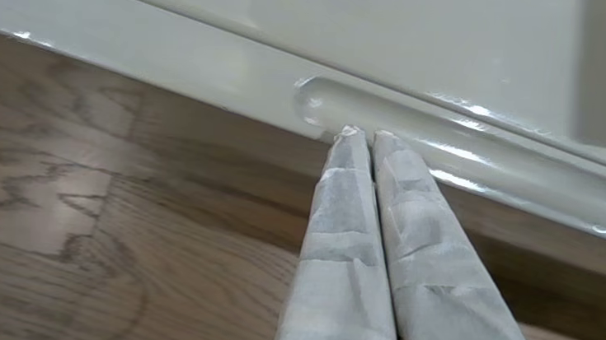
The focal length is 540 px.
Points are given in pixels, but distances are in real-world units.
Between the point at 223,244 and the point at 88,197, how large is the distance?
7.29 inches

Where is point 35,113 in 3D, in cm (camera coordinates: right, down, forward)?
(-35.0, -7.4, 71.0)

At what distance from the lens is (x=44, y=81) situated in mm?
715

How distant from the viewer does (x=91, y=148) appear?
0.713 m

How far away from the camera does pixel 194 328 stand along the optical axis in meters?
0.698

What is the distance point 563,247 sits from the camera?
0.747 m

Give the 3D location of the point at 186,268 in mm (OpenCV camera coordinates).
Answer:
(-152, 130, 705)

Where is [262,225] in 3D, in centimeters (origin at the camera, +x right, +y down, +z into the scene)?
(-5.3, 7.5, 71.9)

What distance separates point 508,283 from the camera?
2.416 feet

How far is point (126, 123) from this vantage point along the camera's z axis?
720 millimetres

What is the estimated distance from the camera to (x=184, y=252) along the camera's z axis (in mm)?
707

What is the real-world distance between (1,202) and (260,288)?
13.76 inches

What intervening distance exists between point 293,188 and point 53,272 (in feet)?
1.069

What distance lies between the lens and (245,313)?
2.315ft

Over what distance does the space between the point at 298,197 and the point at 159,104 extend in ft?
0.737

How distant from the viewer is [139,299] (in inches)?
27.40

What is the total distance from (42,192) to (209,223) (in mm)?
217

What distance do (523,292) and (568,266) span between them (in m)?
0.078
